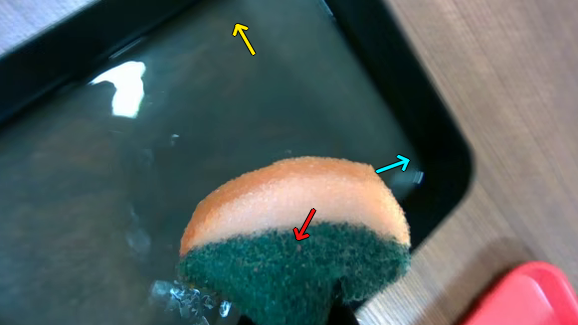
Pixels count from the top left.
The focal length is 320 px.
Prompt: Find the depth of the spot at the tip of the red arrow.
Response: about 64 millimetres

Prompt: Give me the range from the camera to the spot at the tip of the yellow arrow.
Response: about 187 millimetres

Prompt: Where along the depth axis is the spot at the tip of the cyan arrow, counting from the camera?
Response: about 220 millimetres

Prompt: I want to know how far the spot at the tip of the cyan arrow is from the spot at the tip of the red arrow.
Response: about 177 millimetres

